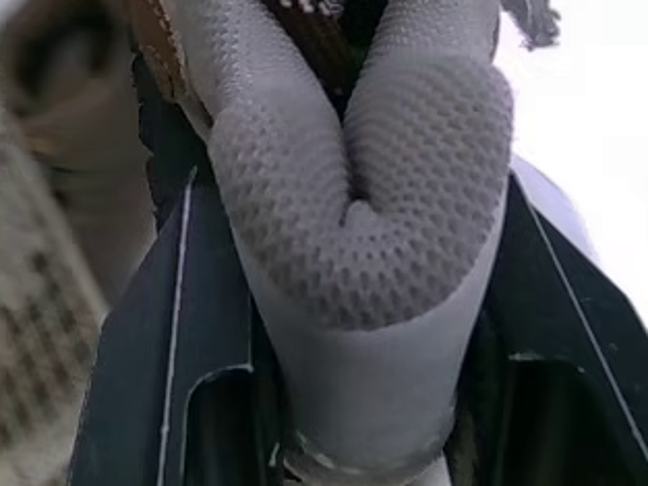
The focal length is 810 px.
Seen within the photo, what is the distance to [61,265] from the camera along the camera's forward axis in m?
0.29

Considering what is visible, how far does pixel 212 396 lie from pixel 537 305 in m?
0.03

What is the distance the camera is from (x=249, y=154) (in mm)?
62

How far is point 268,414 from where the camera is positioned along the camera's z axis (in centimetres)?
6.7

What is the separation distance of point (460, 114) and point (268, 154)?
15 mm

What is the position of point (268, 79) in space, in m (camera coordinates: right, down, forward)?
(-0.005, -0.014, 0.067)

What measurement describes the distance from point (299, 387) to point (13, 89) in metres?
0.26

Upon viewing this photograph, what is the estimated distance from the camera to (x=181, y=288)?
0.07 m

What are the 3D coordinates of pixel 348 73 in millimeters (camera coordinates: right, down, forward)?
(2, -15, 72)

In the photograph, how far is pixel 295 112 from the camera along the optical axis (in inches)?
2.54

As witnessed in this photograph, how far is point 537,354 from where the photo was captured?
0.06 m

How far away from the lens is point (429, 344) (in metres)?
0.06

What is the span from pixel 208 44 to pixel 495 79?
26mm

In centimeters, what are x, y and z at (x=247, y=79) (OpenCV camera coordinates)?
(-0.7, -1.4, 6.7)

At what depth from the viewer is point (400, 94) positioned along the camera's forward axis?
0.209 feet

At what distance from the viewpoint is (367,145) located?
6.4 cm
